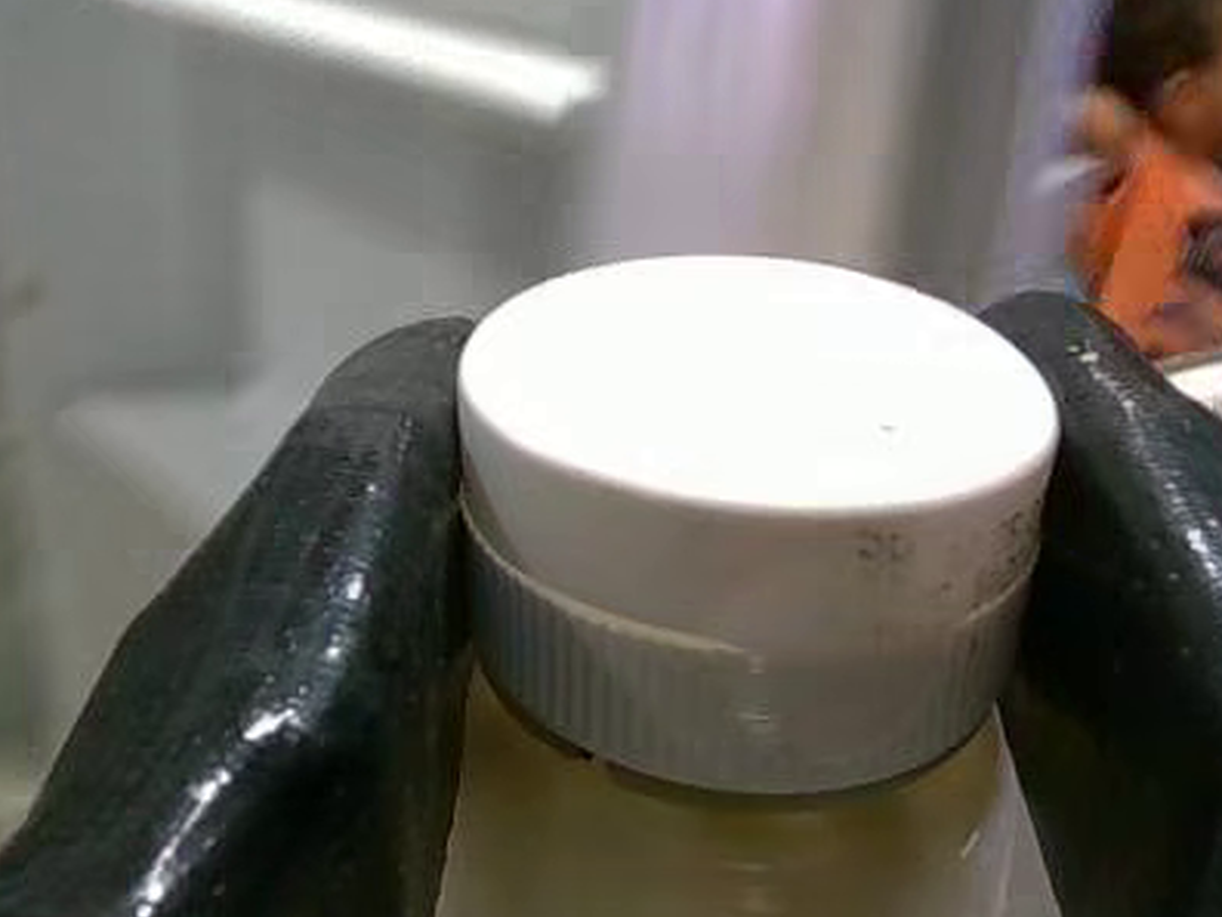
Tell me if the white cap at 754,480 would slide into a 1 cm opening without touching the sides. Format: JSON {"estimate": false}
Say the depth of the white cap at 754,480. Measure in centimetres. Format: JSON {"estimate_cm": 6.6}
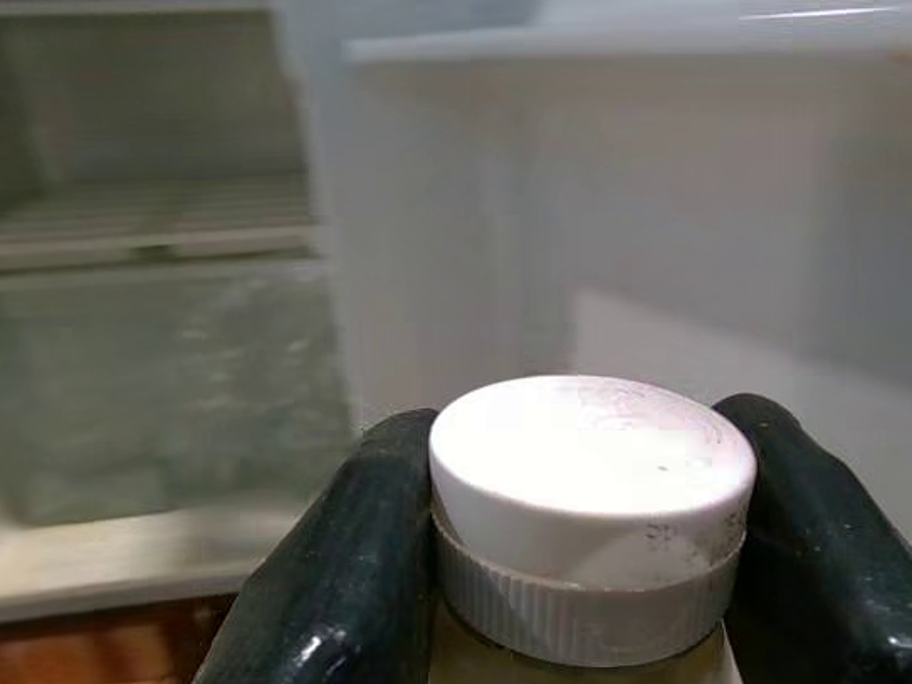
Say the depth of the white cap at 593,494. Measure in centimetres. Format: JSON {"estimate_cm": 6.5}
